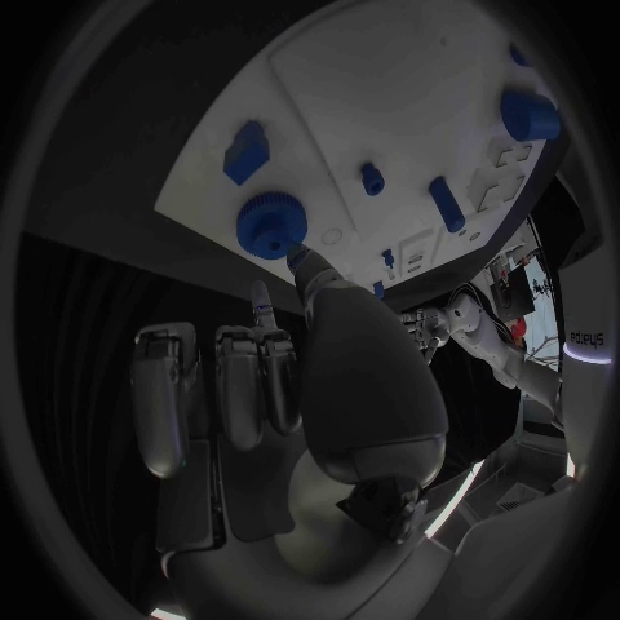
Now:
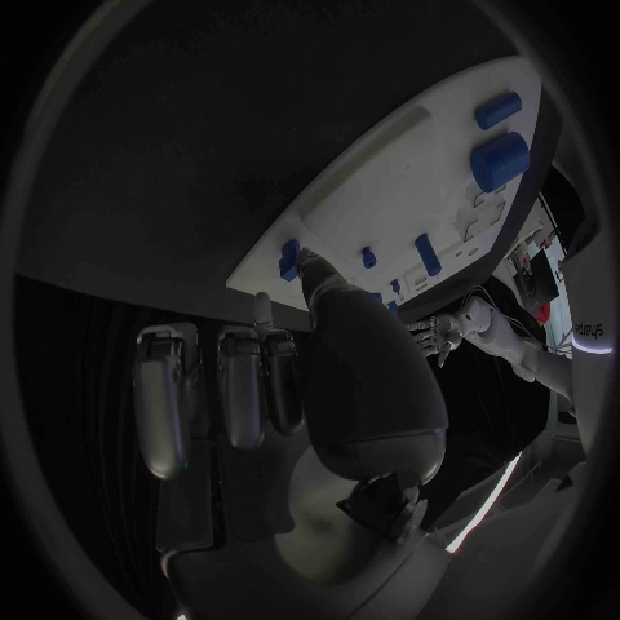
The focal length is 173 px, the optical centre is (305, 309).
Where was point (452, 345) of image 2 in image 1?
[440, 342]
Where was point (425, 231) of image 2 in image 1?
[444, 174]
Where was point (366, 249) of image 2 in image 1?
[368, 166]
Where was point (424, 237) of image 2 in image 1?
[441, 180]
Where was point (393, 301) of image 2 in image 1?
[380, 281]
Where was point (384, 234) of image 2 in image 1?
[396, 152]
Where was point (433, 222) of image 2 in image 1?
[452, 168]
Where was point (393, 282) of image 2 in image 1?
[385, 253]
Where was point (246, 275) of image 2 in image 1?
[184, 195]
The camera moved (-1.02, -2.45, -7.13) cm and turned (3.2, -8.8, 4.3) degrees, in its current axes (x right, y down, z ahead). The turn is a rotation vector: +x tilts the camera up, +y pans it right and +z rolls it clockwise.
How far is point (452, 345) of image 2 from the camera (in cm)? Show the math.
Same point in image 1: (440, 342)
Lens distortion: too large to triangulate
Depth by eye ≈ 35.9 cm
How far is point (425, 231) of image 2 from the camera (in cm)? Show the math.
Same point in image 1: (444, 174)
Lens distortion: too large to triangulate
Depth by eye ≈ 16.0 cm
